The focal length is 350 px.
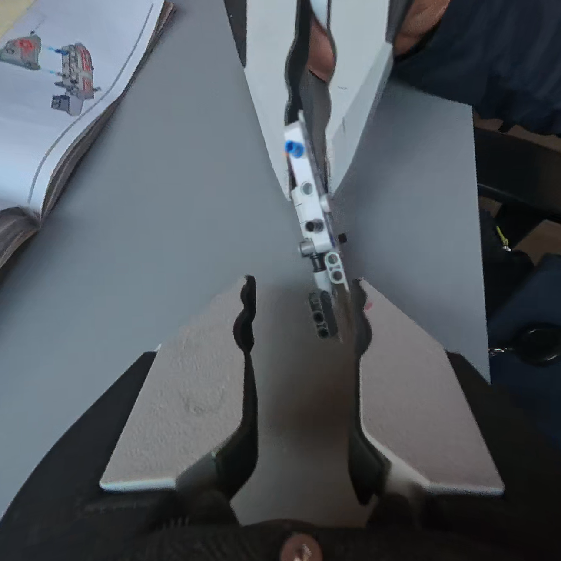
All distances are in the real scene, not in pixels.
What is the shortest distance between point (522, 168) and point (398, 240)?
0.28m

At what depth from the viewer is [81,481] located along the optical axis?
6.2 centimetres

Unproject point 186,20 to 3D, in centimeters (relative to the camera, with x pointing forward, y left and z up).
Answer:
(27.2, 6.4, 18.1)

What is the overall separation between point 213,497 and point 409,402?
1.78 inches

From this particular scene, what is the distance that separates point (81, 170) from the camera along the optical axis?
0.20 meters

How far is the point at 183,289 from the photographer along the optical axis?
0.571 feet

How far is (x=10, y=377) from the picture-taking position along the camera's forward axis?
0.14 m

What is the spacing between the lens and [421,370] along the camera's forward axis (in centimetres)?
8.3

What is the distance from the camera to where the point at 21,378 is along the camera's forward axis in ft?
0.48

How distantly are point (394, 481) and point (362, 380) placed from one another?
0.080 feet

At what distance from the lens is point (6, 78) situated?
21.4 centimetres

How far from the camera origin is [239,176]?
214 mm

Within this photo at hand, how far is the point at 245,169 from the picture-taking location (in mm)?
217

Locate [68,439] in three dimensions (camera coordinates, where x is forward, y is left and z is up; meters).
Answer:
(0.071, 0.042, -0.033)

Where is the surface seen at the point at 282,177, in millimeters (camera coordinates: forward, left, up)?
(171, -2, 47)
